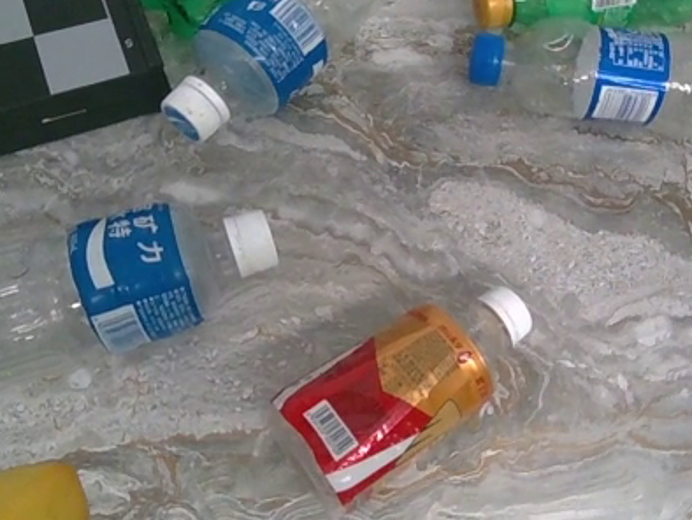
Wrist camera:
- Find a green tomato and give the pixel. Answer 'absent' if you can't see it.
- absent
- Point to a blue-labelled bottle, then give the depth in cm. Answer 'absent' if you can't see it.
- (111, 285), 31.4 cm
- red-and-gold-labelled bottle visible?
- yes
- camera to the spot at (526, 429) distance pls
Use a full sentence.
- The camera sees the spot at (526, 429) at a depth of 35.6 cm.
